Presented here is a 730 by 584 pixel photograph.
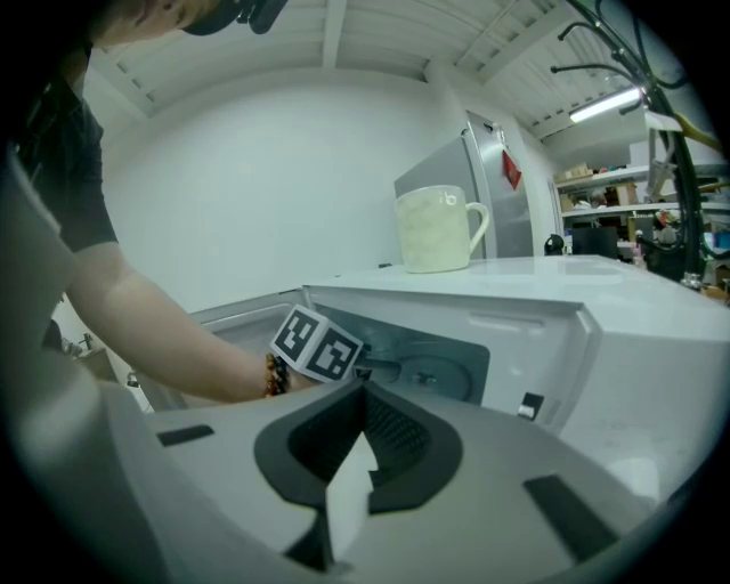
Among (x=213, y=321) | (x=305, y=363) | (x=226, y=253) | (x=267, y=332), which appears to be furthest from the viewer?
(x=226, y=253)

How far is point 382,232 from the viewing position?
1017 millimetres

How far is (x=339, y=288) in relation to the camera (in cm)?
21.0

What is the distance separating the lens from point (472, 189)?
0.518 meters

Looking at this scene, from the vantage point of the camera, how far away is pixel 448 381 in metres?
0.278

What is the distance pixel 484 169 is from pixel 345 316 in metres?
0.665

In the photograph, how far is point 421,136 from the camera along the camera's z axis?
3.284 ft

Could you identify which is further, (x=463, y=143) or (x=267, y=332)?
(x=463, y=143)

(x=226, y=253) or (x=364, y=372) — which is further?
(x=226, y=253)

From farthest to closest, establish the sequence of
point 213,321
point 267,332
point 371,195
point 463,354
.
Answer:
point 371,195 > point 463,354 > point 267,332 > point 213,321

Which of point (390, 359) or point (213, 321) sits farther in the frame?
point (390, 359)

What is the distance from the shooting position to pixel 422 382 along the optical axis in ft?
0.953

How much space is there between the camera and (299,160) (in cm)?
82.2

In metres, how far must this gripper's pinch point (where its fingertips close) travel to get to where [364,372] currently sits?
0.138

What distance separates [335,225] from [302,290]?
738mm

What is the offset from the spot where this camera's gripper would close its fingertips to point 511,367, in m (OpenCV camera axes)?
(0.091, -0.008, -0.030)

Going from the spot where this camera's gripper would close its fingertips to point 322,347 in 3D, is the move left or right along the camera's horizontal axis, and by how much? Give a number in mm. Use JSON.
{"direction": "left", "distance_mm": 40}

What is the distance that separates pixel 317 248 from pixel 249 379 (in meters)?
0.846

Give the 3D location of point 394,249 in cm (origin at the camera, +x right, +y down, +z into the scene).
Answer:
(18.2, -25.8, 105.1)

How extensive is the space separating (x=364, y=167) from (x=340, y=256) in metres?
0.582

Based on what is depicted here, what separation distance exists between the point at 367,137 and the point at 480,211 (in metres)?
1.158

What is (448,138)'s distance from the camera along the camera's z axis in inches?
40.65

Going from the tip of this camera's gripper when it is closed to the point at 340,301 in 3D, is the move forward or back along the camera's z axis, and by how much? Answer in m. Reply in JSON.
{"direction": "forward", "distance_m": 0.110}

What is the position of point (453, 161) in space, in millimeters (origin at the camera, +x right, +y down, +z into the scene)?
(352, -514, 547)

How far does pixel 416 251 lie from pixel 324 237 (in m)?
0.838

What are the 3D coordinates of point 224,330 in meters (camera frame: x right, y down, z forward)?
(-0.226, 0.064, 0.228)

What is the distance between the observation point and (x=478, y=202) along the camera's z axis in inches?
20.30
